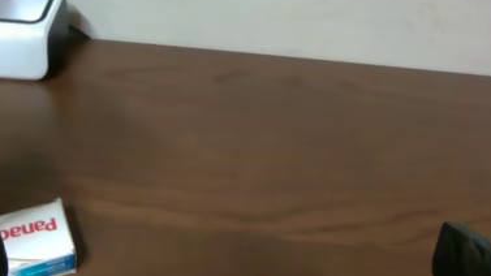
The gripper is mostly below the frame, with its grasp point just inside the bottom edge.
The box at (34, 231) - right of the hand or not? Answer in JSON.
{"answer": false}
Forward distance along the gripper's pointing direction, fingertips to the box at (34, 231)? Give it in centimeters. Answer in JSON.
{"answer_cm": 13.8}
